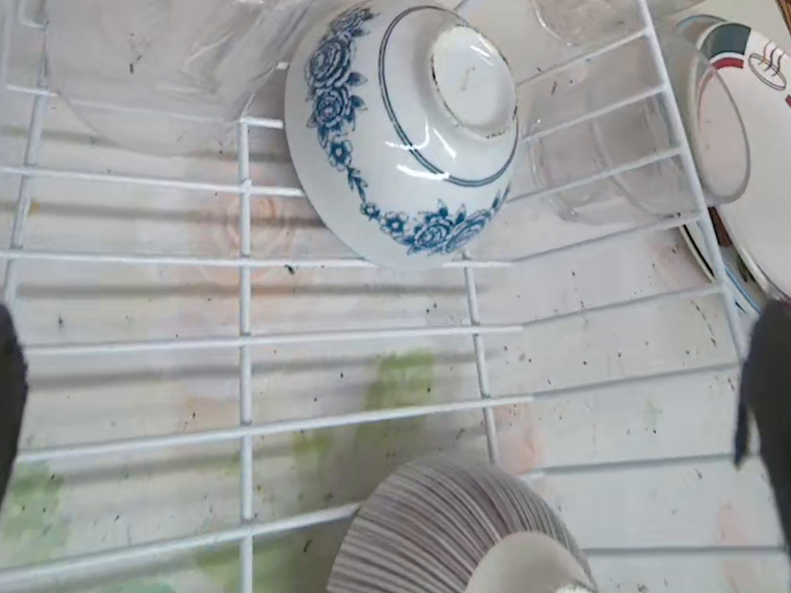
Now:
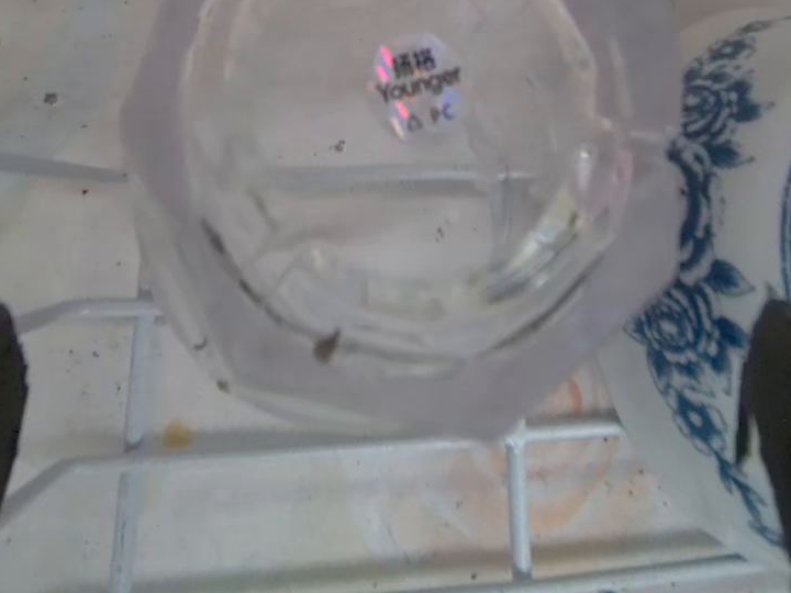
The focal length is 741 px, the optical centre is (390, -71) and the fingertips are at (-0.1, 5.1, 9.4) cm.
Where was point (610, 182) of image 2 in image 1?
out of view
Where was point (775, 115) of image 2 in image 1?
[379, 18]
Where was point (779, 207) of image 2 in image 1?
[379, 48]
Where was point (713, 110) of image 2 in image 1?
[353, 19]
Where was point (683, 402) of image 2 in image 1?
[333, 145]
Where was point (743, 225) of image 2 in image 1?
[363, 57]
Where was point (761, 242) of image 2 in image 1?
[371, 62]
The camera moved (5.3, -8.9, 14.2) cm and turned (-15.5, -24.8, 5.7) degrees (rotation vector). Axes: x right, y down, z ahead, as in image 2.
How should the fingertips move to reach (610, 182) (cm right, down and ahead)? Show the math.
Match in image 1: out of view, so can't triangulate
Depth ≈ 8.9 cm
Right of the camera ≈ 2.7 cm
Down from the camera ≈ 2.8 cm
From the fingertips = (right, down, depth) − fingertips = (2.7, 2.8, 8.9) − (-0.1, 5.1, 9.4) = (2.8, -2.3, -0.5) cm
Between the fingers? no
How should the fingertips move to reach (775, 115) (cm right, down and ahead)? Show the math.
Match in image 1: (379, 18)
Lens distortion: small
Without the rotation = (379, 18) rotated by (15.5, 24.8, -5.7) degrees = (721, -205)
Shift in y = -205 − 115 = -320 px
Pixels from centre = -205 − (-71) = -134 px
Depth = (focal length × move down − pixels from centre × move ahead) / shift = (741 × (-8.9) − (-134) × 14.2) / (-320) = (-6594.9 − (-1902.8)) / (-320) = -4692.1 / (-320) = 14.7 cm
Right of the camera ≈ 7.7 cm
Down from the camera ≈ 3.5 cm
From the fingertips = (right, down, depth) − fingertips = (7.7, 3.5, 14.7) − (-0.1, 5.1, 9.4) = (7.8, -1.6, 5.3) cm
Between the fingers? no
